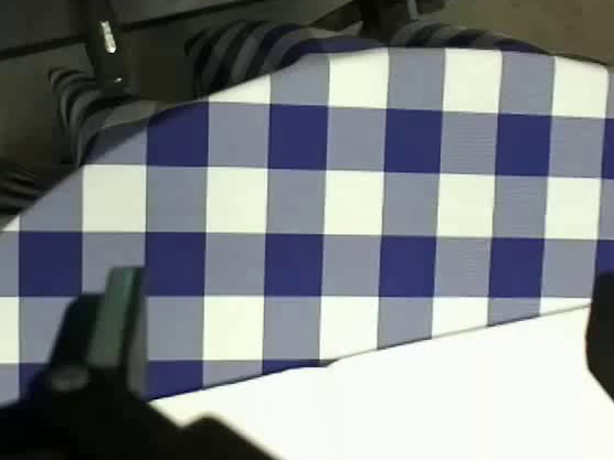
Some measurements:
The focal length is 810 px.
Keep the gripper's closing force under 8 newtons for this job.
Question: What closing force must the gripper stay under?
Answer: The gripper must stay under 8 newtons.

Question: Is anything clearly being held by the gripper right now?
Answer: No, nothing can be clearly seen held between the gripper's dark fingers.

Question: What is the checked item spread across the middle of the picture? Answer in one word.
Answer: Tablecloth

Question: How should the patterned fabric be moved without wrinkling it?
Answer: Pinch an edge and pull gently

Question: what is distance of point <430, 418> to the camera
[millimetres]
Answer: about 596 mm

